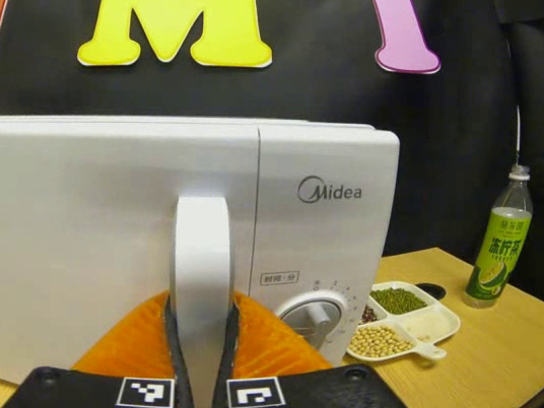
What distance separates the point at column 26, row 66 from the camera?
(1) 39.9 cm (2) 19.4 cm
1
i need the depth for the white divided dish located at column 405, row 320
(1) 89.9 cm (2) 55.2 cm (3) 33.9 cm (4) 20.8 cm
3
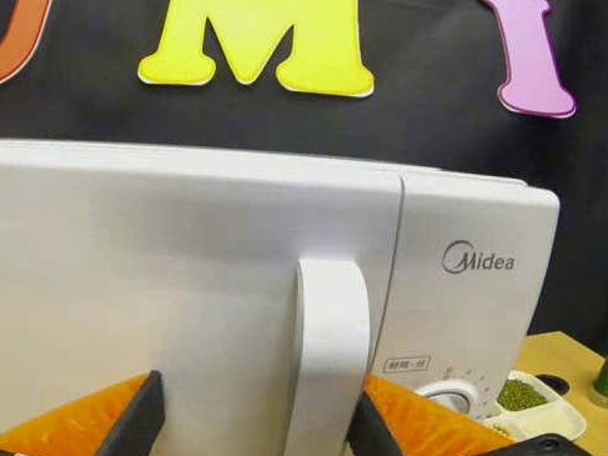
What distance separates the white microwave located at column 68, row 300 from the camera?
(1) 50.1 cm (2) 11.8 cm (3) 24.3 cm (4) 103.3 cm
2
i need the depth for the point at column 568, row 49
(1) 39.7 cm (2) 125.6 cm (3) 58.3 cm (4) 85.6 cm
3
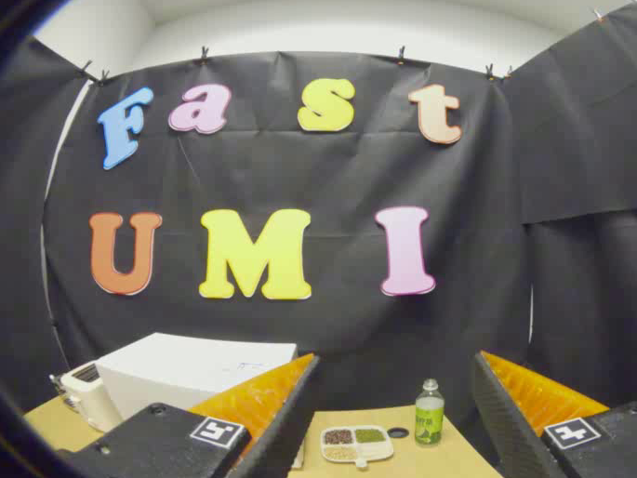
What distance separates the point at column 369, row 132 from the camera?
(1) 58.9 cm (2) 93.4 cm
2
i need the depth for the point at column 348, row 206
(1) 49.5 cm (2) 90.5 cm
2
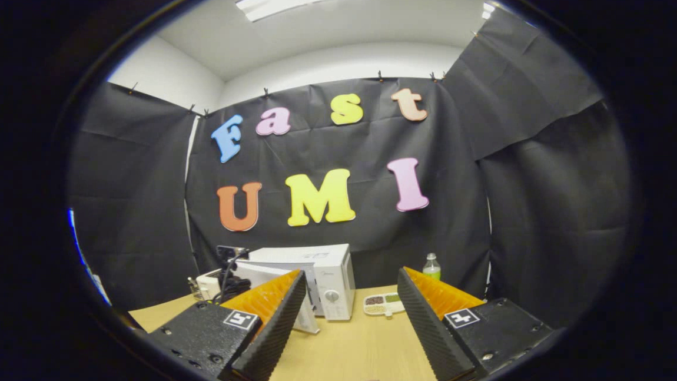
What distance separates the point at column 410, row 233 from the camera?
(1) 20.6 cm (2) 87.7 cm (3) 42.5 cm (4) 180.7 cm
2
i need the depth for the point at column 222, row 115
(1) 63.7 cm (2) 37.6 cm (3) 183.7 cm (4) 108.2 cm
4
